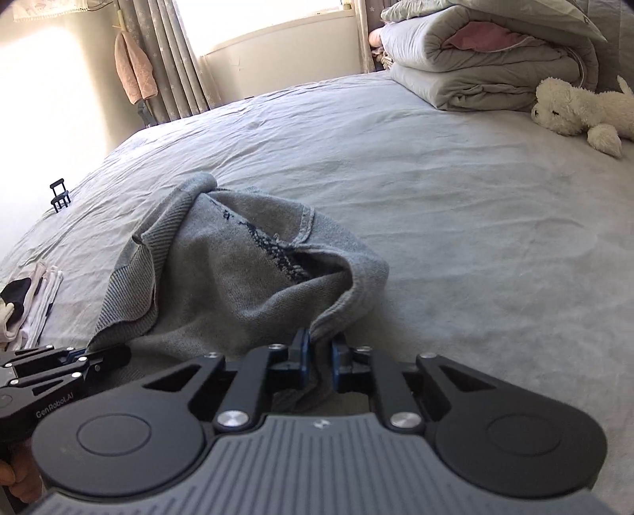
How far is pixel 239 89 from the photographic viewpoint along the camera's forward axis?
2.12m

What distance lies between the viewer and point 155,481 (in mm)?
34

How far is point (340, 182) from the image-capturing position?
35.1 cm

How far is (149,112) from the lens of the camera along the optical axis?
2043 mm

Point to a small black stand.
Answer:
(60, 196)

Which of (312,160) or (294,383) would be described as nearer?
(294,383)

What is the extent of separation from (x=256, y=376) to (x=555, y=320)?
0.635 feet

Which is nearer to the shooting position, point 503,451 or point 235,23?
point 503,451

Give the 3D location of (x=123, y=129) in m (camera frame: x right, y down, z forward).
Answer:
(-1.665, -1.134, 1.902)

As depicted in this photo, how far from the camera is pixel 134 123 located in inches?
79.18

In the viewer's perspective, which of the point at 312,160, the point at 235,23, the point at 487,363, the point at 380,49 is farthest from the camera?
the point at 235,23

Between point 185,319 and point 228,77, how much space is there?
2548 mm

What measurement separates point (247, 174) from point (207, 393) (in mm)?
423

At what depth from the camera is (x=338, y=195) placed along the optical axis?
32.8 cm

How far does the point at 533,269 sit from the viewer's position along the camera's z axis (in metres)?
0.19

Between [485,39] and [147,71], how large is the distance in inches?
96.75

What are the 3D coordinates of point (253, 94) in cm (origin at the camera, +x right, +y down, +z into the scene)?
(-55.6, -142.3, 215.0)

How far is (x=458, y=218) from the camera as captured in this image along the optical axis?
0.26 meters
